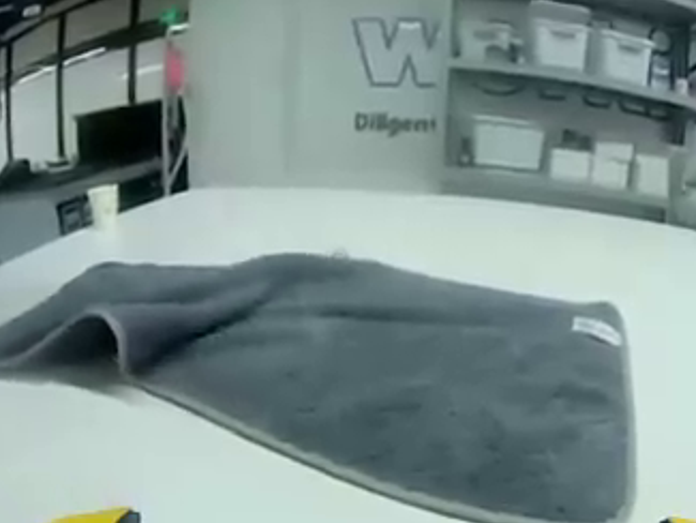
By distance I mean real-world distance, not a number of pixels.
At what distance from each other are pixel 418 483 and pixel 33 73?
5282 millimetres

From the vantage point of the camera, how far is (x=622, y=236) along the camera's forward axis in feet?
2.776

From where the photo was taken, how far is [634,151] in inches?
83.27

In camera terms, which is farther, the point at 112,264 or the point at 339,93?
the point at 339,93

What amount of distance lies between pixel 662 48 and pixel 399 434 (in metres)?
3.092

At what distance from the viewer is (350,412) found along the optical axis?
0.295 meters

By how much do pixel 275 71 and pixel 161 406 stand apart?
2.723 meters

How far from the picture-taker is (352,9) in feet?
8.372

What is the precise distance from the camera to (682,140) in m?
2.291

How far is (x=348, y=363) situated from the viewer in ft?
1.166

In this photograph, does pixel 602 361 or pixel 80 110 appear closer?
pixel 602 361

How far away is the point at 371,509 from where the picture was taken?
0.219 m

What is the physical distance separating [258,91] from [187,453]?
2.776 meters

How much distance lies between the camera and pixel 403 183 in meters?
2.831

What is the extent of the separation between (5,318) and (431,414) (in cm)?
52.5

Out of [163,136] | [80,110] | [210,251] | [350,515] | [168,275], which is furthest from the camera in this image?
[80,110]

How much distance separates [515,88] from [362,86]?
0.934 meters

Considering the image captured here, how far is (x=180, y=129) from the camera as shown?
8.920 feet

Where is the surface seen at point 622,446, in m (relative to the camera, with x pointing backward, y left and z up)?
(-0.239, -0.179, -0.118)

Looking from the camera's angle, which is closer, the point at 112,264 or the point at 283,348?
the point at 283,348

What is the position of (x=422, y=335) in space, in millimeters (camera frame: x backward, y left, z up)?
(-397, -67, -66)

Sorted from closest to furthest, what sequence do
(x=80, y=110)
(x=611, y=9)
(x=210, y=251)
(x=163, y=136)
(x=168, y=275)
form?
(x=168, y=275) < (x=210, y=251) < (x=611, y=9) < (x=163, y=136) < (x=80, y=110)

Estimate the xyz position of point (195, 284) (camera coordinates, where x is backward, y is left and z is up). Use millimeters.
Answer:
(-502, 176, -23)
